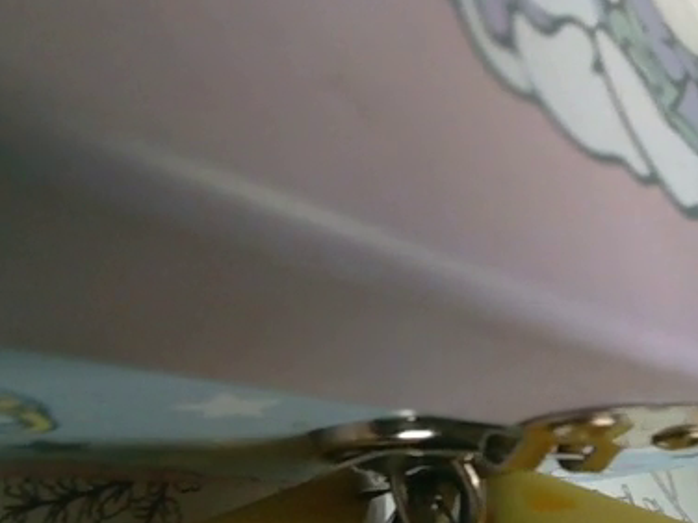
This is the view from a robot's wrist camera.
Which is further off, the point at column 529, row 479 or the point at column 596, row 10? The point at column 529, row 479
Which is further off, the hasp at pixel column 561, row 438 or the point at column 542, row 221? The hasp at pixel column 561, row 438
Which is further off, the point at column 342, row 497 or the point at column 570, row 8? The point at column 342, row 497
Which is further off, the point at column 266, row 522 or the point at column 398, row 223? The point at column 266, row 522
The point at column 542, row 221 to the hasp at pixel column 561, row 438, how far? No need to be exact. About 0.03 m
